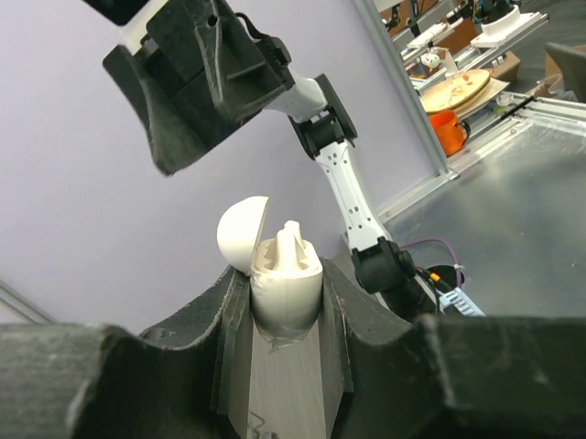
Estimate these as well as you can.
Input: Which object has the greater depth, pixel (365,250) or pixel (417,80)?
Output: pixel (417,80)
Input: Between pixel (134,369) and pixel (427,272), what's closest to the camera?
Output: pixel (134,369)
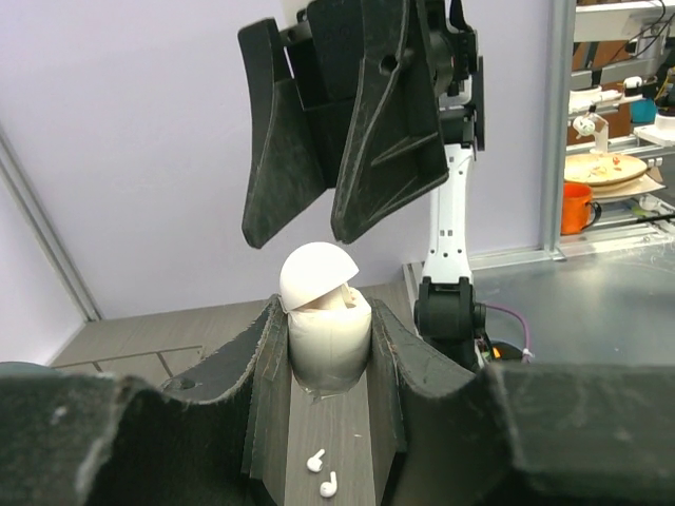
Input: Which object has the greater depth, pixel (639,191) or pixel (506,297)?
Output: pixel (639,191)
Input: Between pixel (579,180) and pixel (533,174), what's closest to the camera?
Output: pixel (533,174)
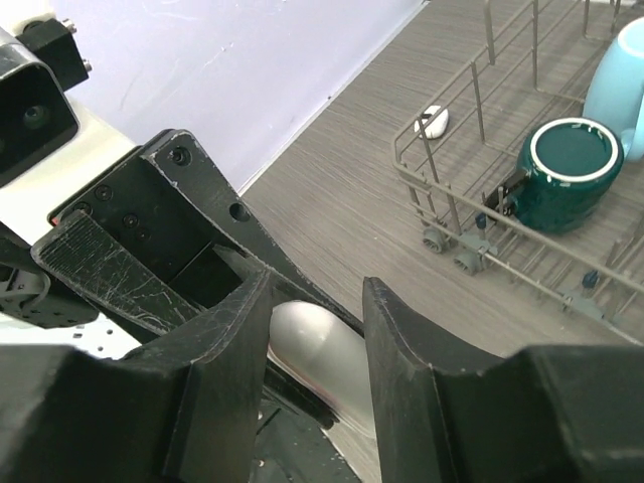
Input: Which object has the greater depth, pixel (32,278) or pixel (389,195)?
Output: pixel (389,195)
Input: Between pixel (490,52) and pixel (116,111), what's closest to the camera?
Output: pixel (490,52)
